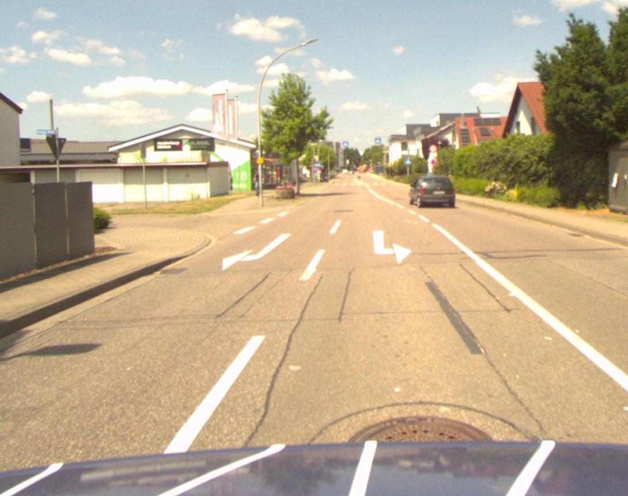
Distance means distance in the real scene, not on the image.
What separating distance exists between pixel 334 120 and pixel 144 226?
19.8m

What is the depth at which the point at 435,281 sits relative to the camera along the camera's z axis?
815cm

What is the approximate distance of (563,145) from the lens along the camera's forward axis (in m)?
17.5

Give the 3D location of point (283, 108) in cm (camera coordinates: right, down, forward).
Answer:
(-179, -953, 3500)

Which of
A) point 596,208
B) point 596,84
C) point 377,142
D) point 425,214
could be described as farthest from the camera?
point 377,142

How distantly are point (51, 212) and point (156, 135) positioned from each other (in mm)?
41239

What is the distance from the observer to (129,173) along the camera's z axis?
34.9 m

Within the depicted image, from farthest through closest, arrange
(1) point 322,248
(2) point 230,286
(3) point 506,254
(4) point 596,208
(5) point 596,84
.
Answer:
(4) point 596,208 → (5) point 596,84 → (1) point 322,248 → (3) point 506,254 → (2) point 230,286

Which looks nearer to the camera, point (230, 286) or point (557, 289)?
point (557, 289)

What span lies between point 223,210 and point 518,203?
13.4 metres

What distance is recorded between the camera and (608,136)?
1460 cm

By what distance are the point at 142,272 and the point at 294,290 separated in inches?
126

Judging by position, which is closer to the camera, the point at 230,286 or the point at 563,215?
the point at 230,286

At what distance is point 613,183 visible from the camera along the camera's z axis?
1496 cm

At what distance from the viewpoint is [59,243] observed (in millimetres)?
9748

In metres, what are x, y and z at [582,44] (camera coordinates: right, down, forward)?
(8.11, -6.04, 14.22)

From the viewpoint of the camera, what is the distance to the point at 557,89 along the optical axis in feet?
50.6

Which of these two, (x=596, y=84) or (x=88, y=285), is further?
(x=596, y=84)

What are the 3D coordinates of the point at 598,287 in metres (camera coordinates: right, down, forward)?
(4.09, 0.57, 7.17)

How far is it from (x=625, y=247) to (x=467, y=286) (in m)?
4.47

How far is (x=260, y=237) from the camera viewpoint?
580 inches

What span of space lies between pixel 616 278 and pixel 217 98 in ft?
105

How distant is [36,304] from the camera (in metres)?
7.64
